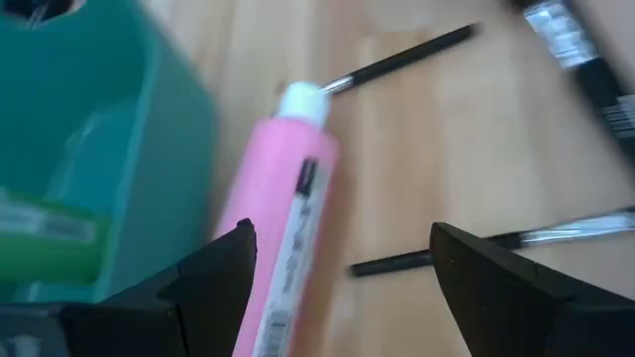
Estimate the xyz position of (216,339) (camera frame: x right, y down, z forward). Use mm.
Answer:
(-24, 37, 74)

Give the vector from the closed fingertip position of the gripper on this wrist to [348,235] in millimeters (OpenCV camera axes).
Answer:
(6, 10, 65)

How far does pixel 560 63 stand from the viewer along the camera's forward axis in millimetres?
164

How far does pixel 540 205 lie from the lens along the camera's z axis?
149mm

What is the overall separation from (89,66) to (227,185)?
147 mm

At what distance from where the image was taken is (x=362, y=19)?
0.23 metres

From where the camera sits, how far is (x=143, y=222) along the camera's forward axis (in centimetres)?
15.9

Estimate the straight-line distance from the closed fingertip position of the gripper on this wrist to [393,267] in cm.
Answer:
6.0

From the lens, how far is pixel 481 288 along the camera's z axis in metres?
0.08

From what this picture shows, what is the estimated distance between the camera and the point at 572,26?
164mm

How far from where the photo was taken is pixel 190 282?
0.07 meters

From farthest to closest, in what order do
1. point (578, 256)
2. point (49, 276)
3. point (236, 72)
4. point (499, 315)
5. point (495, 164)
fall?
point (236, 72) > point (49, 276) > point (495, 164) > point (578, 256) > point (499, 315)

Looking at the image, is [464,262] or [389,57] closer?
[464,262]

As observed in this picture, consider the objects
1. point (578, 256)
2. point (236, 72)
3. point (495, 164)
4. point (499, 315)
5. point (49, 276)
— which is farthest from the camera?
point (236, 72)

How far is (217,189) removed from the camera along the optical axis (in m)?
0.21

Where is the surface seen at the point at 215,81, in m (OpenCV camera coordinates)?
(-0.082, -0.079, 0.253)

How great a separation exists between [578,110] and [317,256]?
0.15 metres

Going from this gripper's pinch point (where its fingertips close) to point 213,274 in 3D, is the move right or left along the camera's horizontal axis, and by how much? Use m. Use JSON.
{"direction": "left", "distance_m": 0.034}

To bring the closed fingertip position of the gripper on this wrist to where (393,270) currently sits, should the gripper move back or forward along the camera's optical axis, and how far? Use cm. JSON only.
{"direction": "forward", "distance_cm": 4.9}

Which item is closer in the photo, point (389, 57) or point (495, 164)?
point (495, 164)

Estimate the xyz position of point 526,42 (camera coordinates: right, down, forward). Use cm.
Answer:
(11.6, -7.8, 17.8)

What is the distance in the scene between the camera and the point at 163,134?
0.17 meters

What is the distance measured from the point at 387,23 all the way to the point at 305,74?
0.213 ft

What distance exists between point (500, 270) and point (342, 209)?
0.11 meters

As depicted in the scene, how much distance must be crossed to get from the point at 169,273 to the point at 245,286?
0.03 m

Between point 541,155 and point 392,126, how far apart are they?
76 mm

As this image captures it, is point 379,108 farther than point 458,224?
Yes
